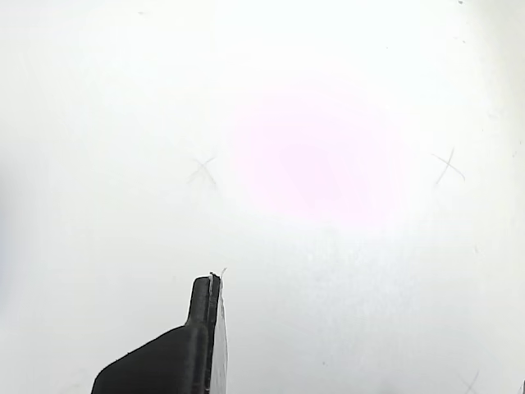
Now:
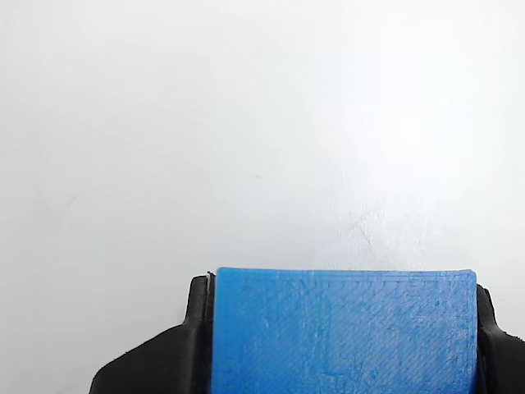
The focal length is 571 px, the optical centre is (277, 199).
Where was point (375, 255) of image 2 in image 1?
[38, 214]
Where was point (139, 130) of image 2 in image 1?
out of view
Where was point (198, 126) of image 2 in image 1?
out of view
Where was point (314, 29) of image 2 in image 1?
[29, 74]
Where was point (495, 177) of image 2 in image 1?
[126, 156]
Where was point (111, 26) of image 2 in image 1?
out of view
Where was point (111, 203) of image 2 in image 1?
out of view
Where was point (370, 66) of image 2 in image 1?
[56, 93]
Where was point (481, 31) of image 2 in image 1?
[144, 50]
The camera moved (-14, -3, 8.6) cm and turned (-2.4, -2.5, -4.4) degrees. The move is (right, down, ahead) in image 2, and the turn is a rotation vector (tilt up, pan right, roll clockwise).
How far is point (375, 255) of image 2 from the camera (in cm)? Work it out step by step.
In image 1: (38, 214)
Lens distortion: too large to triangulate
Estimated depth ≈ 18.0 cm
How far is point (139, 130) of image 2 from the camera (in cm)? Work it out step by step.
In image 1: out of view, so can't triangulate
Estimated depth ≈ 19.2 cm
